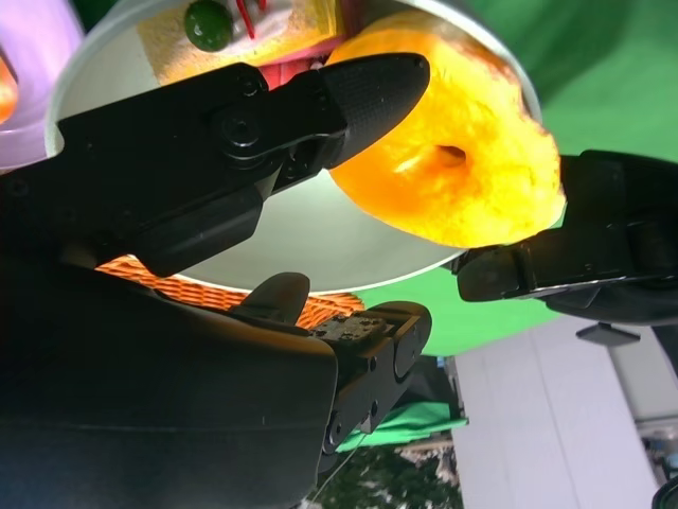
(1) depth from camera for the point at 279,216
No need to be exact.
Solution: around 0.27 m
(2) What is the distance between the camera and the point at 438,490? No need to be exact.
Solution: around 3.76 m
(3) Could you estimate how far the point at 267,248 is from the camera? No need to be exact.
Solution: around 0.27 m
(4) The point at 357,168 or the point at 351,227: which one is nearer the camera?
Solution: the point at 357,168
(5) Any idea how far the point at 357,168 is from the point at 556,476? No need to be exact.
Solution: around 2.44 m
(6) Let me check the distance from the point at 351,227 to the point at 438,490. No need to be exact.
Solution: around 4.21 m
